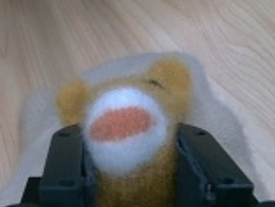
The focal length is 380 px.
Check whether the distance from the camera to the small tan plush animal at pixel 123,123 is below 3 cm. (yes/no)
no
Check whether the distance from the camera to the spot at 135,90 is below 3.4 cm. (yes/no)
no
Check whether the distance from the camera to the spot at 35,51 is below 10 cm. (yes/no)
no
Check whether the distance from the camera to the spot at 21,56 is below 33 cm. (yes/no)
yes
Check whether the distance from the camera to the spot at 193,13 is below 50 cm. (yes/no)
yes
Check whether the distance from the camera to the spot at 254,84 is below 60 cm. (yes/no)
yes
